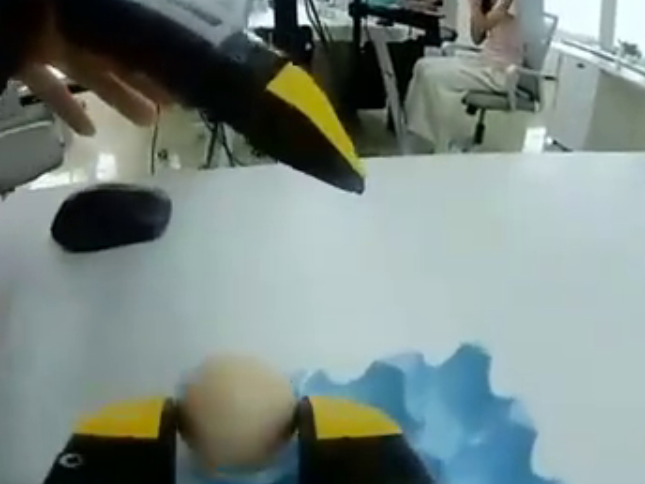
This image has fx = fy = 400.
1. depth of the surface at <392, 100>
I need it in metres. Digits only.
1.944
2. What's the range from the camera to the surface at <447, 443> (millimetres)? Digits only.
139
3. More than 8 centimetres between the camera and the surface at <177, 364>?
yes
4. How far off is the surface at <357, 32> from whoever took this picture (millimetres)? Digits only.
1440
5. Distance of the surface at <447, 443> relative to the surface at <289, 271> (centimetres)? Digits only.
16.0
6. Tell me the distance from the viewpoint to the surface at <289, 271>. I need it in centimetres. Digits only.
26.6
